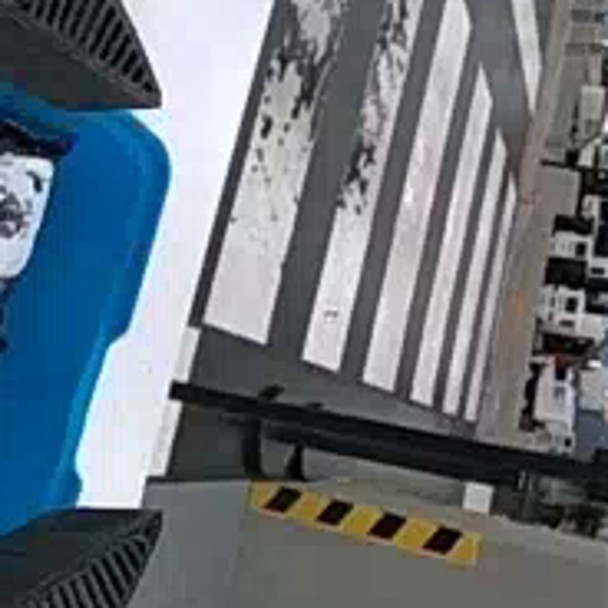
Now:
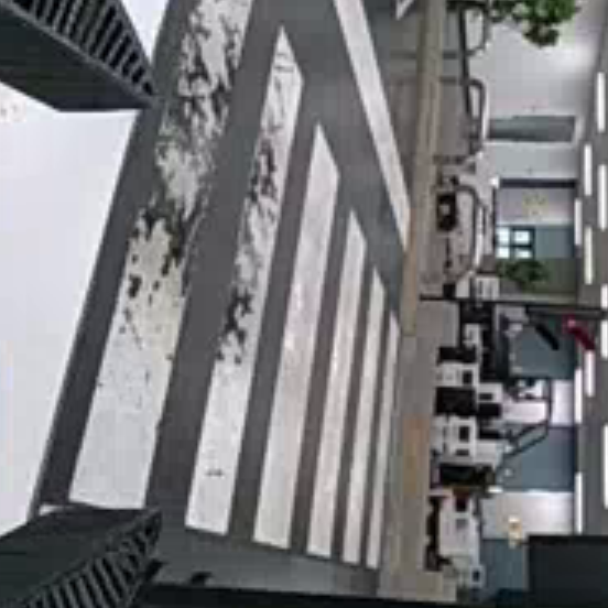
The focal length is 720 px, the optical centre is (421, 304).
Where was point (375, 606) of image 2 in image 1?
[471, 449]
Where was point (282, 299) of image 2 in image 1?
[404, 152]
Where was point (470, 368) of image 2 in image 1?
[585, 240]
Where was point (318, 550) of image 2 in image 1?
[420, 398]
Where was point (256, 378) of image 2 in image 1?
[374, 230]
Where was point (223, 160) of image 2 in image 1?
[355, 2]
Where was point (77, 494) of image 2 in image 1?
[211, 322]
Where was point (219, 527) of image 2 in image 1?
[332, 364]
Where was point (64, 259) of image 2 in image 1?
[223, 79]
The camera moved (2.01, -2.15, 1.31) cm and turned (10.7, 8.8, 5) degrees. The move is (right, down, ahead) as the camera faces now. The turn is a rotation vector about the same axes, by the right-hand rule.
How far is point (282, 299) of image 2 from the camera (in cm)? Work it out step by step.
Match in image 1: (404, 152)
Lens distortion: small
Corrected for the turn = (404, 152) rotated by (-10.7, -8.8, -5) degrees = (286, 294)
Disparity in y = 294 - 299 = -5 px, too small to triangulate
Estimated depth ≈ 348.1 cm
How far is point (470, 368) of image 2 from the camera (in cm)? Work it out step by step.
Match in image 1: (585, 240)
Lens distortion: small
Corrected for the turn = (585, 240) rotated by (-10.7, -8.8, -5) degrees = (471, 366)
Disparity in y = 366 - 368 = -2 px, too small to triangulate
Estimated depth ≈ 985.7 cm
